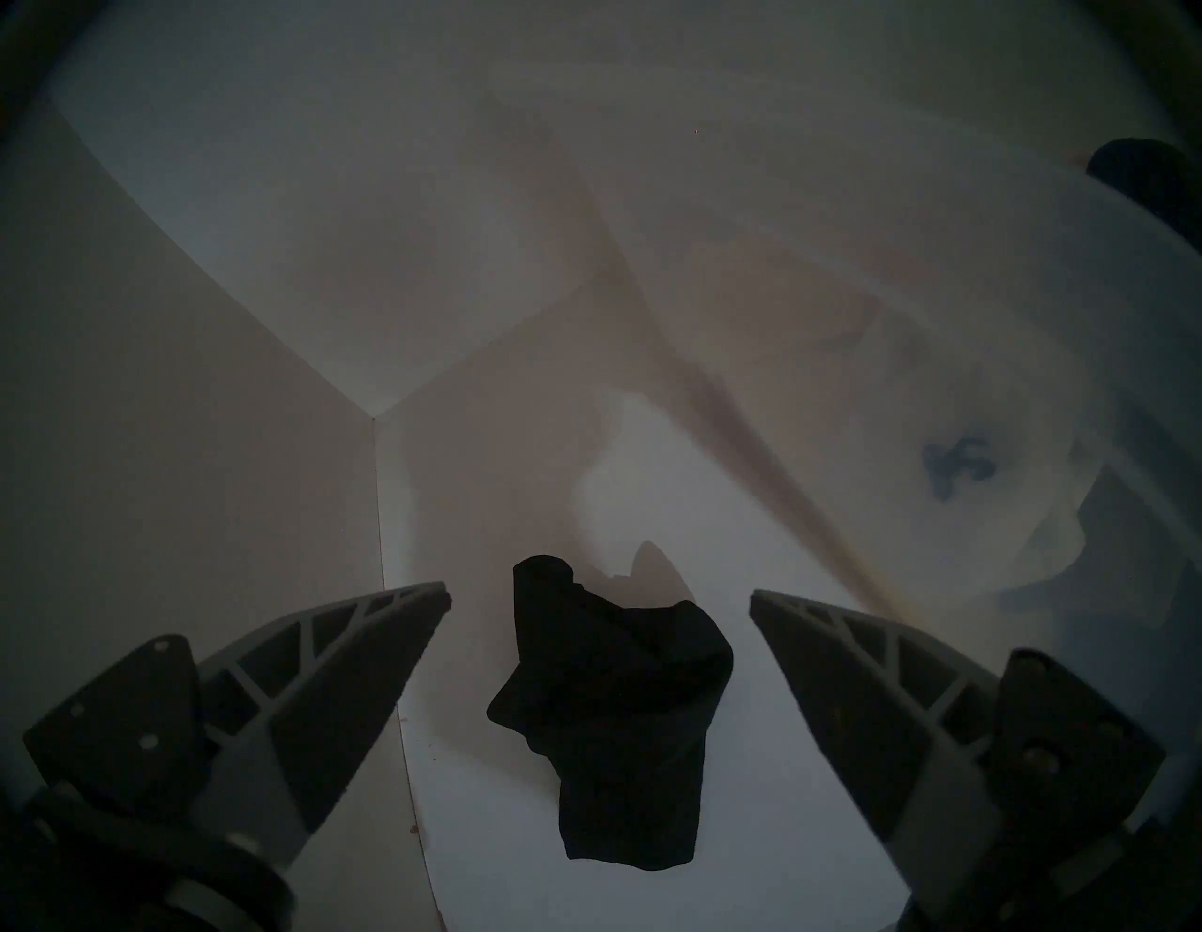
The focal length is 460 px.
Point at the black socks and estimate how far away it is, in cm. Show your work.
Pixel: (612, 702)
Edge pixels: (572, 857), (625, 607)
Span in pixels = √((625 - 572)² + (857 - 607)²) = 256 px
True span ≈ 12.9 cm
Depth = focal length · true span / span in pixels = 460 · 12.9 / 256 = 23.2 cm
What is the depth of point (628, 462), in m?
0.32
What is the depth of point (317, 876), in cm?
17.0
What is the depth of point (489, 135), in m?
0.33
